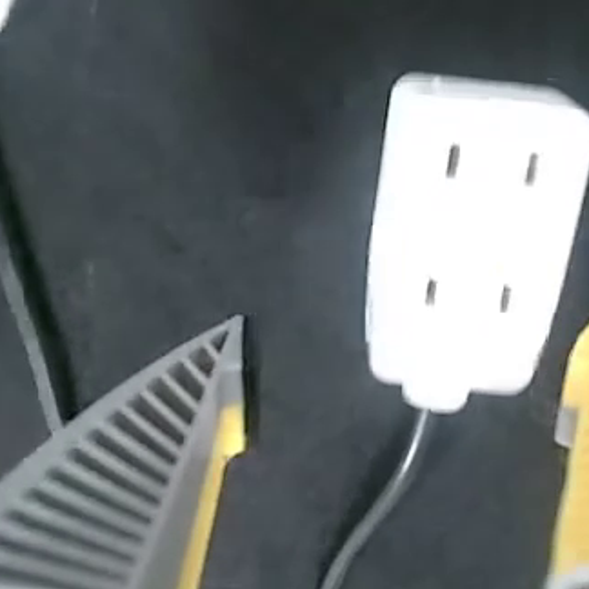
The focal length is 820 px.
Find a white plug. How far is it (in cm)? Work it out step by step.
Position in the image: (486, 160)
Edges: (371, 233), (567, 260)
Apparent size = √((567 - 371)² + (260 - 233)²) = 198 px
Real size ≈ 3.1 cm
Distance from the camera = focal length · real size / apparent size = 820 · 3.1 / 198 = 12.8 cm
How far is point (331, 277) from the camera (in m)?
0.153
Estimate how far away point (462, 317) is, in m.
0.134
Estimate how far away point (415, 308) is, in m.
0.135
